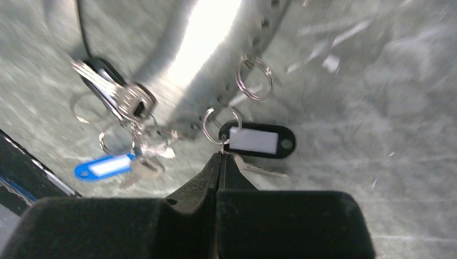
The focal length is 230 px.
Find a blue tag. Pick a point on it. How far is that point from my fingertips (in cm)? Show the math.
Where the fingertips would meet: pixel (223, 157), depth ≈ 14.9 cm
Blue tag: pixel (110, 165), depth ≈ 18.5 cm
Forward = object depth - fingertip depth = 18.5 - 14.9 = 3.6 cm
Right of the fingertips ≈ -9.2 cm
Down from the fingertips ≈ 1.1 cm
Total distance = √(forward² + right² + down²) = √(3.6² + (-9.2)² + 1.1²) = 9.9 cm
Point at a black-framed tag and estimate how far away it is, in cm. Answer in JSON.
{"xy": [264, 140], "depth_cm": 14.7}
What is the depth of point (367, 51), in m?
0.11
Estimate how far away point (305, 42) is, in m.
0.11
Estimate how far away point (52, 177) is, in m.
0.23
